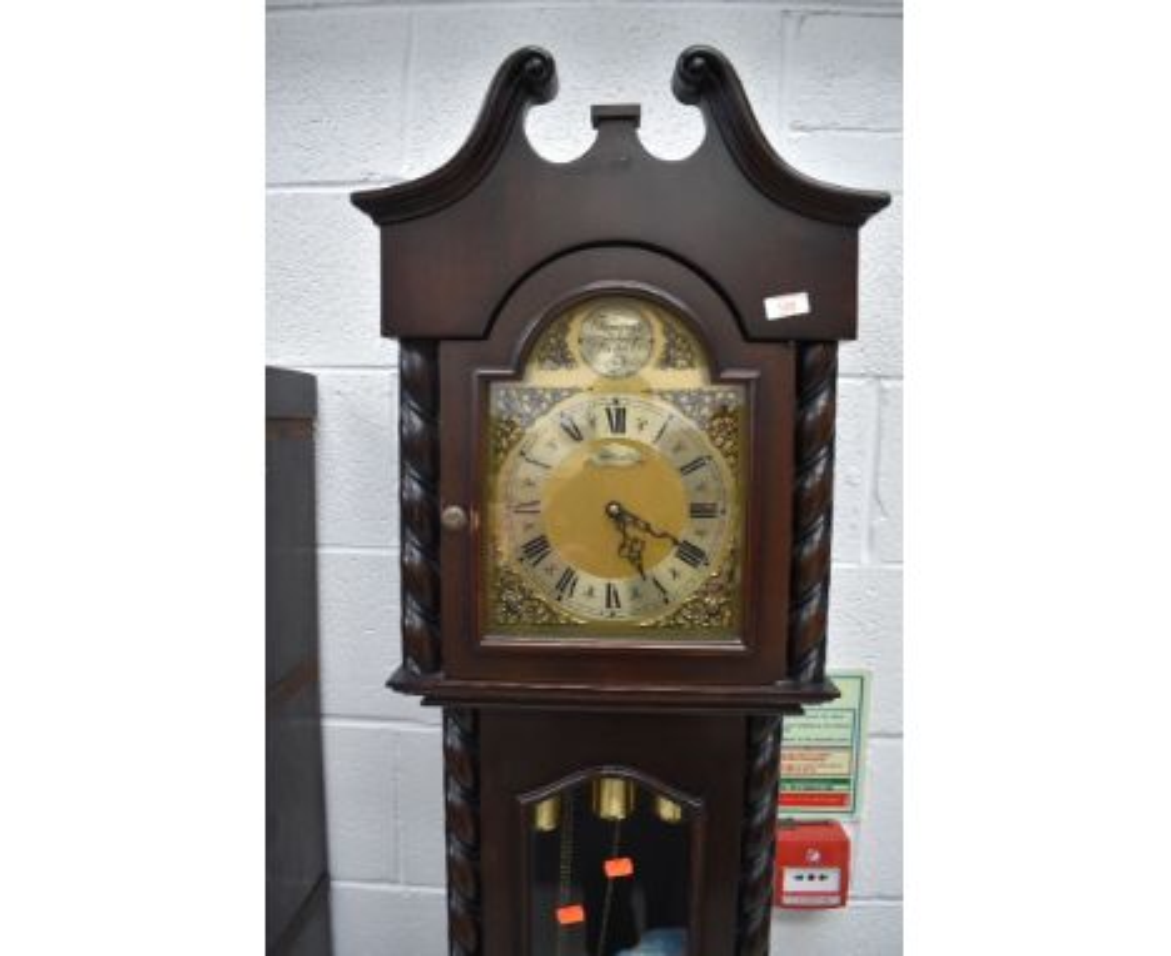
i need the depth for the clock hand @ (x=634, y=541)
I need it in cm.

87.5 cm

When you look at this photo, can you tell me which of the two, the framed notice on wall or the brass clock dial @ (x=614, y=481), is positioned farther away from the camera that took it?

the framed notice on wall

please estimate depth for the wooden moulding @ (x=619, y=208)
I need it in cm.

84.1 cm

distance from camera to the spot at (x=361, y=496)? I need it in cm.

117.5 cm

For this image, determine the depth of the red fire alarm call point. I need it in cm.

116.8 cm

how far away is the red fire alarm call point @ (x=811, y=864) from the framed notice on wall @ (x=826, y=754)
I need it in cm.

14.1 cm

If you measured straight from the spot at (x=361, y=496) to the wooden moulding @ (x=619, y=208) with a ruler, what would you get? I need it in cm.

53.5 cm

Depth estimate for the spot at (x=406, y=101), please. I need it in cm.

112.5 cm

